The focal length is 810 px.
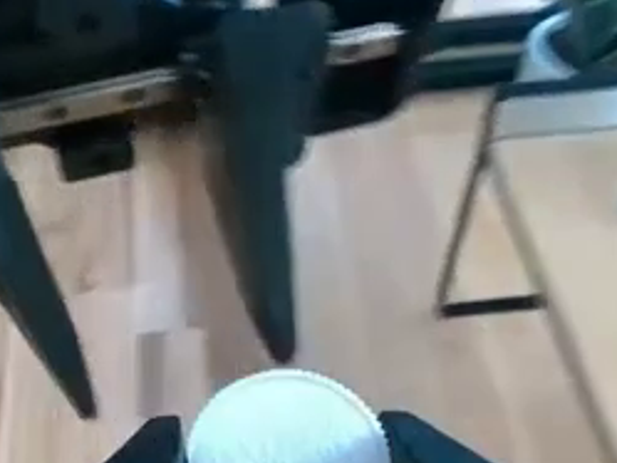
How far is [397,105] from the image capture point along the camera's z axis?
0.743 feet

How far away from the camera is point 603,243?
0.390 meters

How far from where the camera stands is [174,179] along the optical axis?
2.050 feet

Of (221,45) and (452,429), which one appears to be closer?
(221,45)

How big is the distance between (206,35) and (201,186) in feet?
1.424

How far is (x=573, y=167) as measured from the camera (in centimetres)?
42.5

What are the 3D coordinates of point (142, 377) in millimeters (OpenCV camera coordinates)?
(-107, 94, 501)

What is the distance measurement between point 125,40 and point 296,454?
0.387ft

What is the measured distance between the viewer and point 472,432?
1.591 ft

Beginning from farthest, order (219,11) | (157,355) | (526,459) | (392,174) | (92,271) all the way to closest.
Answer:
(392,174) > (92,271) > (157,355) > (526,459) > (219,11)

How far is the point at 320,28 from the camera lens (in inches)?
7.71

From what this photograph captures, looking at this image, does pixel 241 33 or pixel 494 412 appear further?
pixel 494 412

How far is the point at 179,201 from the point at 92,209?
66 mm

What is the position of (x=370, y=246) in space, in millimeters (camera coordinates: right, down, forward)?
(42, 12, 584)

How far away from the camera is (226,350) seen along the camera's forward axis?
517 mm

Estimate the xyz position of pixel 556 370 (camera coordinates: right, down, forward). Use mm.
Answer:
(153, 88, 517)

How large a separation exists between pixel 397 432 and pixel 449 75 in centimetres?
63.1

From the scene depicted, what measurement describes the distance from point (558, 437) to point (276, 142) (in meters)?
0.374

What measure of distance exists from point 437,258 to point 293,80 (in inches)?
16.00

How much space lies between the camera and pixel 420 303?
1.805ft

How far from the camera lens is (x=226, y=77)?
0.179 metres

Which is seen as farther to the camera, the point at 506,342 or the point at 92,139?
the point at 506,342

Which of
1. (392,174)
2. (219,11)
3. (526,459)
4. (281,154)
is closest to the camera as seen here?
(281,154)
